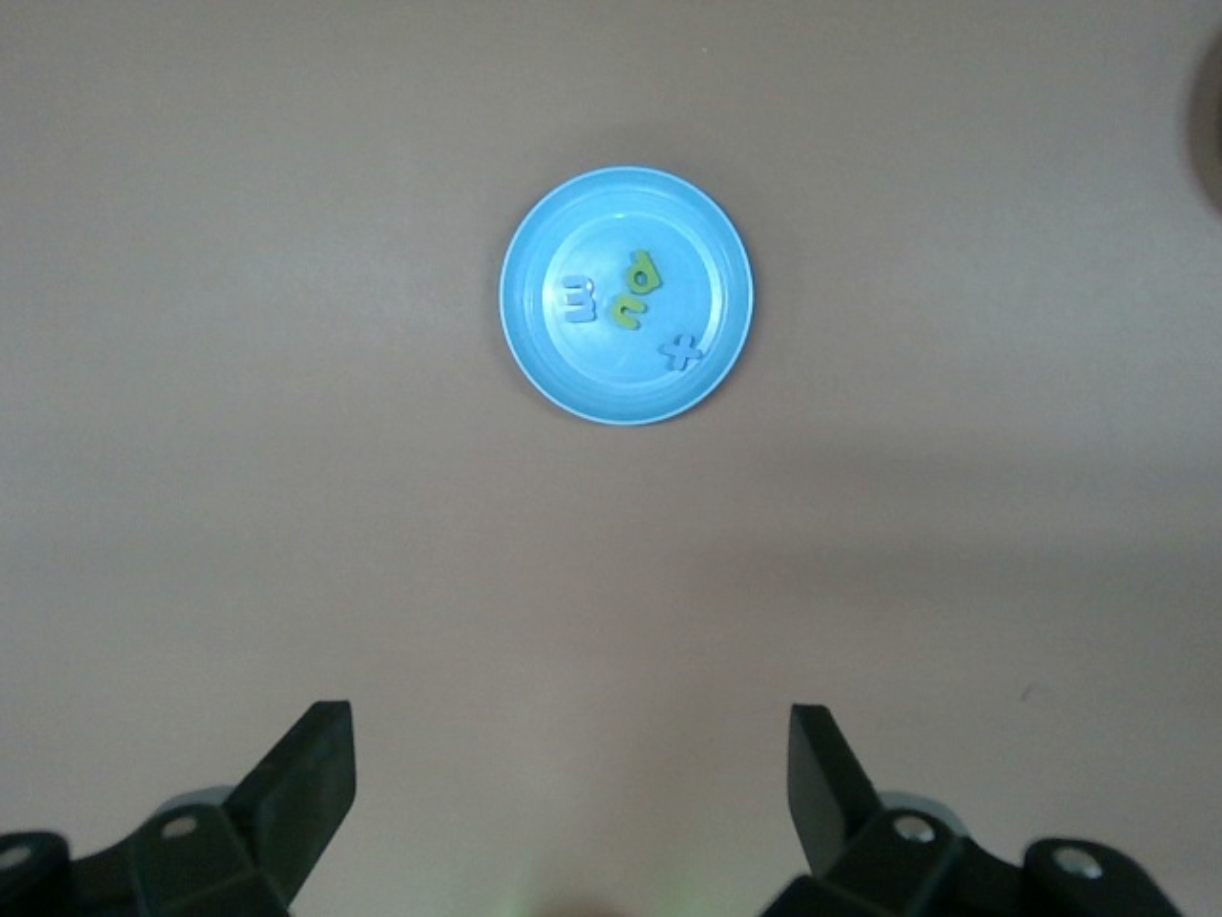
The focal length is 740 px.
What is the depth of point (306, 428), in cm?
63.3
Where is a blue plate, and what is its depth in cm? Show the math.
Position in the image: (573, 383)
Endpoints: (626, 167), (626, 425)
Size in the image = 425 - 167 = 258 px
Physical size: about 20.0 cm
Depth = focal length * physical size / size in the image = 740 * 20.0 / 258 = 57.4 cm
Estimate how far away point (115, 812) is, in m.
0.698
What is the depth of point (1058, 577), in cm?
62.3
